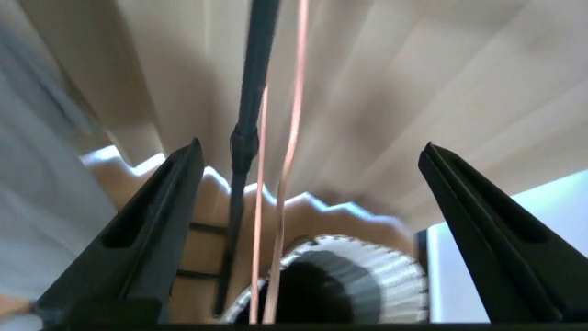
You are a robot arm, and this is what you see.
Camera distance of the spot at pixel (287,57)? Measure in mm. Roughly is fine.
about 558 millimetres
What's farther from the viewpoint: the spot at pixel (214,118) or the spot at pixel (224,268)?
the spot at pixel (224,268)
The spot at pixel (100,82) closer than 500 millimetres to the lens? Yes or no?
no
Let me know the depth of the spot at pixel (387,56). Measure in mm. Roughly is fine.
about 538 millimetres
